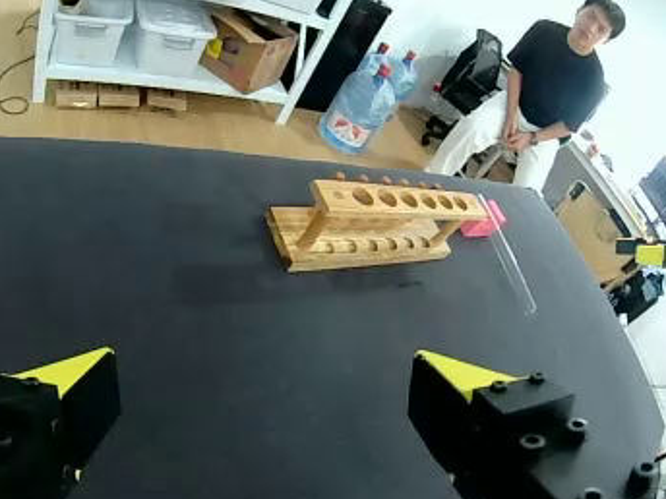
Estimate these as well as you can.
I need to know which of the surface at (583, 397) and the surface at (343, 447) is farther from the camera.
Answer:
surface at (583, 397)
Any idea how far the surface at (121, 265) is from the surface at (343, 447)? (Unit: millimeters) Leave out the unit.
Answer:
226
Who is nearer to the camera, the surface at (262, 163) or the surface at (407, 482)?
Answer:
surface at (407, 482)
